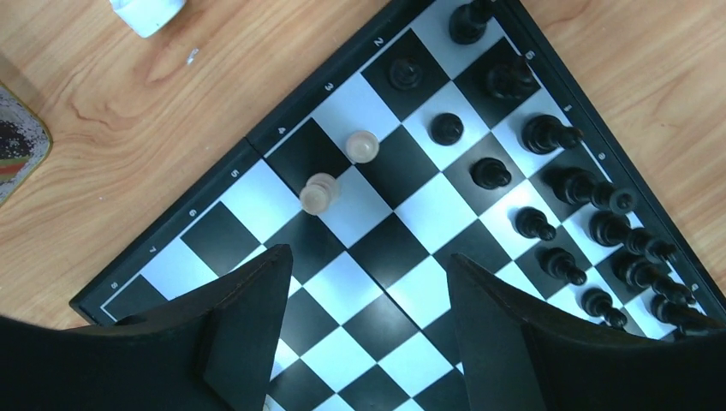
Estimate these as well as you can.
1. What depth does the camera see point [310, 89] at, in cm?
Close to 18.0 cm.
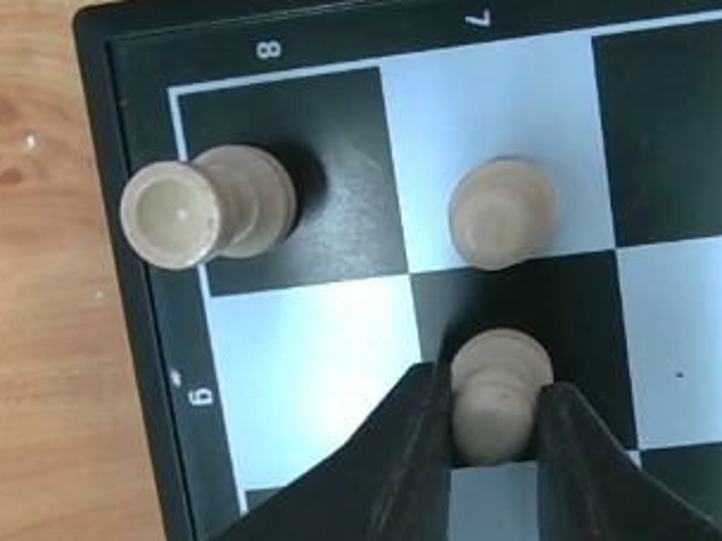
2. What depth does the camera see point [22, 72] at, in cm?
Close to 18.3 cm.
